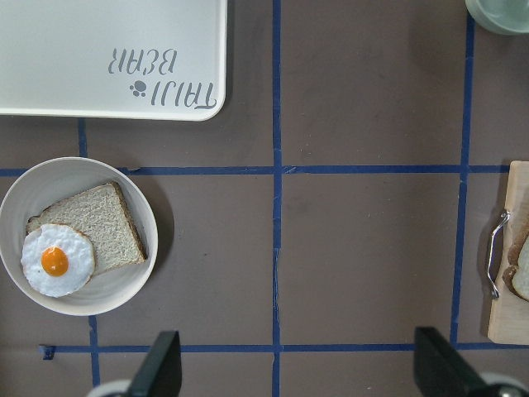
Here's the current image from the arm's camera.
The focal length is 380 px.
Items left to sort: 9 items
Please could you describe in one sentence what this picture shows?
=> The picture shows a brownish-grey surface marked with a grid of blue tape, with a white bowl holding bread and a fried egg on the left, a white tray at the top left, a wooden board with a metal handle on the right, and dark gripper fingers at the bottom.
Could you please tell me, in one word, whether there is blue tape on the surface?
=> Yes
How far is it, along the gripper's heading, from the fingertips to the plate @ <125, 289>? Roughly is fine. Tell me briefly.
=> The plate @ <125, 289> lies ahead of the gripper tips, along the gripper axis, by 32 centimeters.
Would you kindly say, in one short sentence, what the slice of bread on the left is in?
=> The slice of bread on the left is in a white bowl.
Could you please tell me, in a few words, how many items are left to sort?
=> 9 items left
